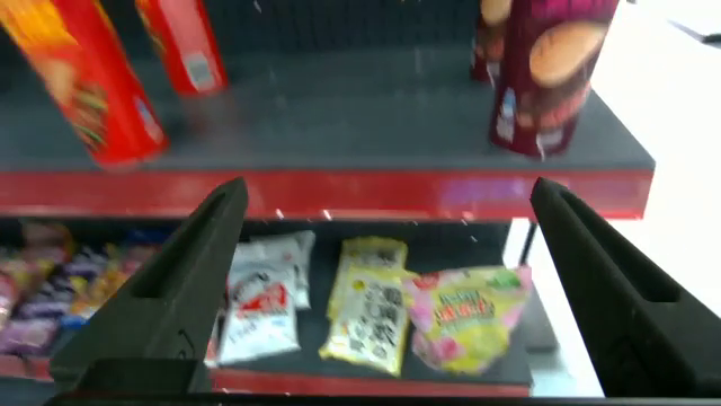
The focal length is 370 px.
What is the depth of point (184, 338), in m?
0.082
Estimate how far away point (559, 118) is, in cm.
27.2
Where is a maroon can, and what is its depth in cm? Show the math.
Location: (557, 27)
Endpoints: (504, 56), (589, 83)
Size in the image = √((589 − 504)² + (83 − 56)²) = 89 px
Real size ≈ 6.1 cm
Depth = focal length × real size ÷ size in the image = 370 × 6.1 ÷ 89 = 25.4 cm
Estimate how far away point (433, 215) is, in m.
0.305
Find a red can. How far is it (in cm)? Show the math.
Location: (176, 21)
Endpoints: (156, 53), (212, 31)
Size in the image = √((212 − 156)² + (53 − 31)²) = 60 px
Real size ≈ 6.8 cm
Depth = focal length × real size ÷ size in the image = 370 × 6.8 ÷ 60 = 41.9 cm
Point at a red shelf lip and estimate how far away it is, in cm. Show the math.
Location: (313, 195)
Endpoints: (326, 171), (326, 219)
Size in the image = 219 − 171 = 48 px
Real size ≈ 4.0 cm
Depth = focal length × real size ÷ size in the image = 370 × 4.0 ÷ 48 = 30.8 cm
